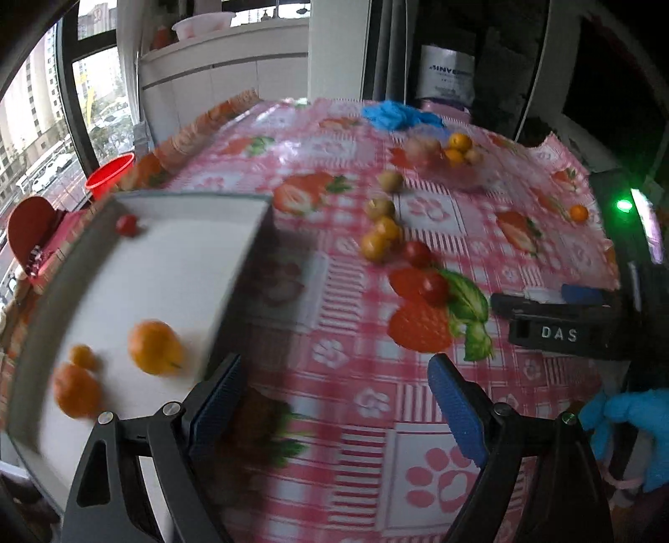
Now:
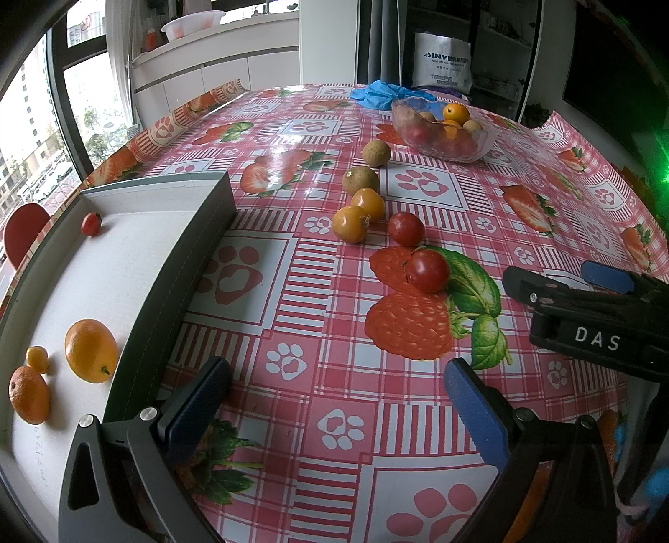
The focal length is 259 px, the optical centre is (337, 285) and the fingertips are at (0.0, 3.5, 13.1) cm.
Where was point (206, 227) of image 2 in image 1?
[254, 244]
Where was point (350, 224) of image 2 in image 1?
[375, 249]
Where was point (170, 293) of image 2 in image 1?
[232, 300]
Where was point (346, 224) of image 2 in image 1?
[372, 249]
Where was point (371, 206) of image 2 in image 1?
[390, 234]
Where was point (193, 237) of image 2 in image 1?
[249, 254]
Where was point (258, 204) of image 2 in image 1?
[292, 224]
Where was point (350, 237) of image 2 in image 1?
[374, 259]
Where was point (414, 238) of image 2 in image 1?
[423, 262]
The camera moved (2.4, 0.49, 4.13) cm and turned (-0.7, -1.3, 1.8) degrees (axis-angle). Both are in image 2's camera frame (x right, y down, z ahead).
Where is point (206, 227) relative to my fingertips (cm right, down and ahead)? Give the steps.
In image 1: (254, 244)
Lens distortion: too large to triangulate
Depth by eye ≈ 13.9 cm
Right of the camera ≈ -7.9 cm
Down from the camera ≈ -3.5 cm
From the fingertips = (right, down, depth) - fingertips = (-7.9, -3.5, 13.9) - (0.0, 3.5, 13.1) = (-7.9, -7.0, 0.8) cm
Between the fingers? no
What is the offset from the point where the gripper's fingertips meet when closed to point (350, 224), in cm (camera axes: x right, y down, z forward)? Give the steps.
In image 1: (375, 249)
Lens distortion: small
Corrected for the turn = (375, 249) rotated by (0.7, 1.3, -1.8) degrees = (380, 244)
Parallax in x = 380 - 350 = 30 px
Pixels from centre = 380 - 337 = 43 px
Depth = (focal length · move right - pixels from centre · move ahead) / parallax = (259 · 2.4 - 43 · 4.13) / 30 = (621.6 - 177.59) / 30 = 444.01 / 30 = 14.8 cm
Right of the camera = (x - centre x) · depth / focal length = (350 - 337) · 14.8 / 259 = 0.7 cm
Down from the camera = (y - centre y) · depth / focal length = (224 - 285) · 14.8 / 259 = -3.5 cm
From the fingertips = (right, down, depth) - fingertips = (0.7, -3.5, 14.8) - (0.0, 3.5, 13.1) = (0.7, -7.0, 1.7) cm
Between the fingers? no
